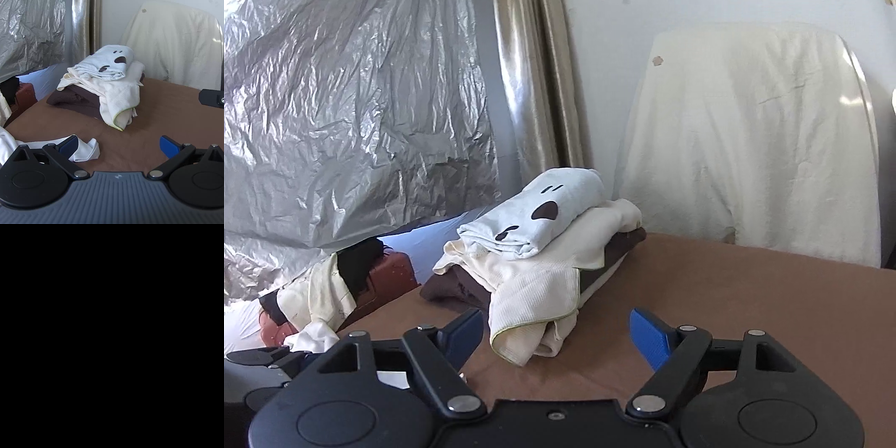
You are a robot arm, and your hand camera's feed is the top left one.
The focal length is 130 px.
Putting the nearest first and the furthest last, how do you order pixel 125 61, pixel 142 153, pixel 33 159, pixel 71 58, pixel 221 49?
pixel 33 159
pixel 142 153
pixel 125 61
pixel 221 49
pixel 71 58

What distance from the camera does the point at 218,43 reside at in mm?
629

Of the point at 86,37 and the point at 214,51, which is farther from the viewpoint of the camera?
the point at 86,37

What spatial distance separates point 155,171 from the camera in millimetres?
63

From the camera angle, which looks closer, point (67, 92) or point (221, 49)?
point (67, 92)

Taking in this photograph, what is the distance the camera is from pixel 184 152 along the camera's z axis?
79 millimetres

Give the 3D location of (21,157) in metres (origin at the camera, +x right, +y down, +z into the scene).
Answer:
(-0.067, 0.034, 0.074)

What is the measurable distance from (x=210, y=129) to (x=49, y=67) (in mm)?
1147

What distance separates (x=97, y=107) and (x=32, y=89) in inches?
14.31

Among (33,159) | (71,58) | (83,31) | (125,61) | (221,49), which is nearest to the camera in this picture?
(33,159)

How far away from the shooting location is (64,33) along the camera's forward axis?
0.921 meters

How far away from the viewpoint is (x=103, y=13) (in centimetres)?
106.1

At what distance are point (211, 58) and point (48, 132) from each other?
110.0 centimetres

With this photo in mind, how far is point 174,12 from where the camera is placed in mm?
641

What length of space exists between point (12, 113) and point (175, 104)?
69.5 cm

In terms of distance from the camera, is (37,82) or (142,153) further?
(37,82)

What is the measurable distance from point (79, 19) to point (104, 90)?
3.045ft

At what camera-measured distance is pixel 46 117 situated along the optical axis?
16.32 inches

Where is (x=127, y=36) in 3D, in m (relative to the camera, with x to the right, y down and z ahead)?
(0.118, -0.599, 0.892)

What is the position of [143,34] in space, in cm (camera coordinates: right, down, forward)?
(22.3, -56.7, 80.9)

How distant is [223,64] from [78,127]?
3.916 ft

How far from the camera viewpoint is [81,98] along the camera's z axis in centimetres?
41.5

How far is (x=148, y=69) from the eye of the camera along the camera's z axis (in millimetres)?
899
